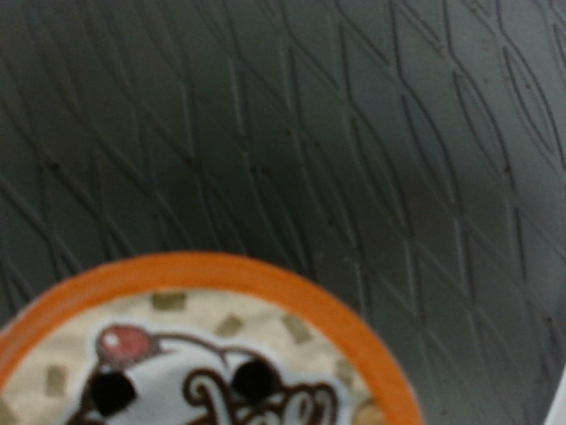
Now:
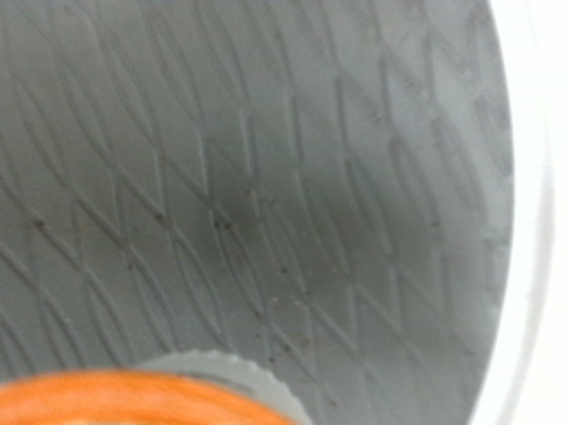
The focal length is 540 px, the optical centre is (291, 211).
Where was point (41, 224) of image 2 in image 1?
[56, 167]
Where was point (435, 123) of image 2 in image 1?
[505, 50]
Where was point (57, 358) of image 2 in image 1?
hidden
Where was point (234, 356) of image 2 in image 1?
hidden
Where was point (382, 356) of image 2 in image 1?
[445, 323]
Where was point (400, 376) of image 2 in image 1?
[466, 347]
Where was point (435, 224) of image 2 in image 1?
[506, 168]
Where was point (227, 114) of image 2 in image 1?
[265, 42]
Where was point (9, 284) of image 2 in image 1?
[20, 236]
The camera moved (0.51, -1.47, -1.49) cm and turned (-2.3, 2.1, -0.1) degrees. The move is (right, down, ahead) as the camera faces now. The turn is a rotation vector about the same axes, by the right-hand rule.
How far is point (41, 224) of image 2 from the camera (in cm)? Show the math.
In image 1: (56, 167)
Lens distortion: small
Corrected for the turn = (56, 167) rotated by (2.3, -2.1, 0.1) degrees = (31, 144)
Shift in y = 144 - 224 = -80 px
Pixels from centre = 144 - 211 = -67 px
Depth = (focal length * move down - pixels from centre * move ahead) / shift = (540 * (-1.47) - (-67) * (-1.49)) / (-80) = (-793.8 - 99.83) / (-80) = -893.63 / (-80) = 11.2 cm
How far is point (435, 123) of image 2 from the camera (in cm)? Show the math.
In image 1: (505, 50)
Lens distortion: small
Corrected for the turn = (505, 50) rotated by (2.3, -2.1, 0.1) degrees = (485, 29)
Shift in y = 29 - 123 = -94 px
Pixels from centre = 29 - 211 = -182 px
Depth = (focal length * move down - pixels from centre * move ahead) / shift = (540 * (-1.47) - (-182) * (-1.49)) / (-94) = (-793.8 - 271.18) / (-94) = -1064.98 / (-94) = 11.3 cm
